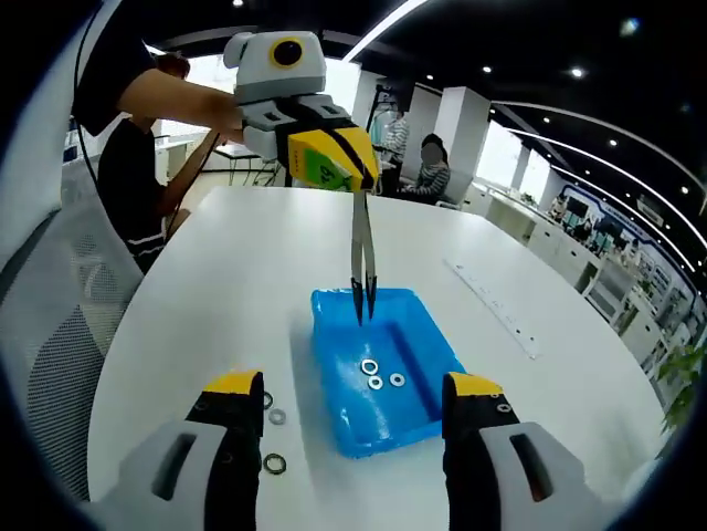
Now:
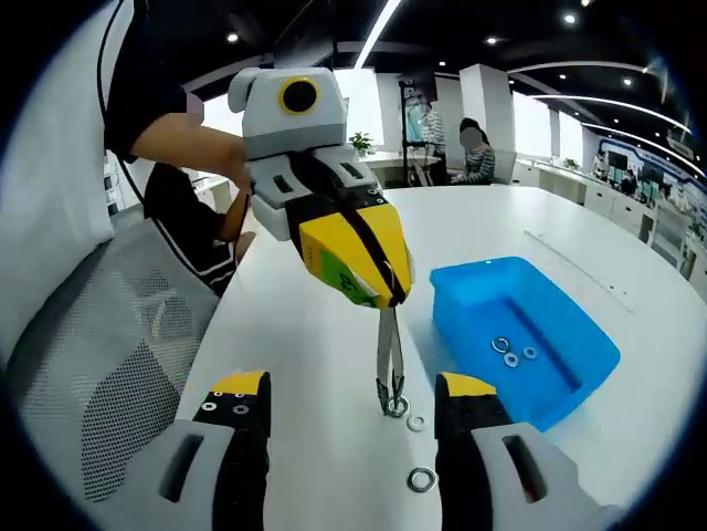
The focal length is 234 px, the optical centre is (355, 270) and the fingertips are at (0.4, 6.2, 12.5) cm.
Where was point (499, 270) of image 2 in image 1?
[388, 299]
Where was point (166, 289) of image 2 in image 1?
[99, 257]
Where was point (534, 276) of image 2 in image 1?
[419, 309]
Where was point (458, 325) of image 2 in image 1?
[329, 344]
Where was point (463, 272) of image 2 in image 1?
[347, 296]
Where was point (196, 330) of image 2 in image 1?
[119, 299]
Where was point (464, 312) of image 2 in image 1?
[339, 332]
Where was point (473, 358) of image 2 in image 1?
[336, 375]
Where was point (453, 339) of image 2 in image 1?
[321, 355]
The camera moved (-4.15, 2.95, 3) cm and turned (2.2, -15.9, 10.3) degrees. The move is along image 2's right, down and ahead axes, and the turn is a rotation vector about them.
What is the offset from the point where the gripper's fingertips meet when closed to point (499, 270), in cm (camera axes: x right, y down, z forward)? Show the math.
Same point in image 1: (388, 299)
Lens distortion: too large to triangulate
Depth ≈ 21.8 cm
Right of the camera ≈ 15.7 cm
Down from the camera ≈ 0.0 cm
From the fingertips = (right, down, depth) - fingertips = (15.7, 0.0, 21.8) - (0.4, 6.2, 12.5) = (15.3, -6.2, 9.3) cm
Is that point where the fingertips would close? no
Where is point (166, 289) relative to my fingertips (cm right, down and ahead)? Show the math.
Same point in image 1: (99, 257)
Lens distortion: too large to triangulate
Depth ≈ 22.4 cm
Right of the camera ≈ -23.9 cm
Down from the camera ≈ 2.4 cm
From the fingertips = (right, down, depth) - fingertips = (-23.9, 2.4, 22.4) - (0.4, 6.2, 12.5) = (-24.3, -3.8, 9.9) cm
Is that point where the fingertips would close? no
